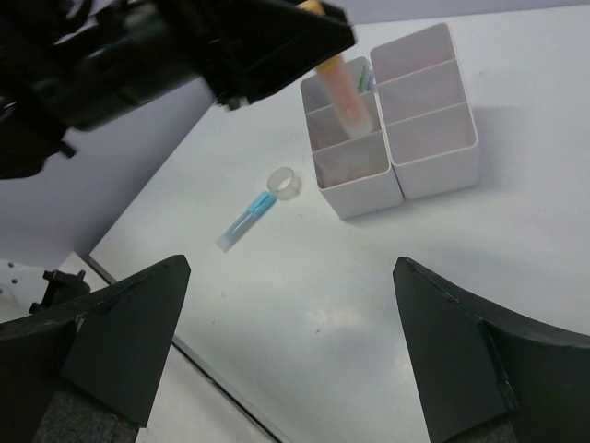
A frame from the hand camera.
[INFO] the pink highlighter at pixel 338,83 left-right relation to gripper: right
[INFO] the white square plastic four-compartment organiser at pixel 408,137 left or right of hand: right
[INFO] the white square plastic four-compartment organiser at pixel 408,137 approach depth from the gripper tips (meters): 0.270
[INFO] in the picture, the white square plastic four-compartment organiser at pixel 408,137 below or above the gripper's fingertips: above
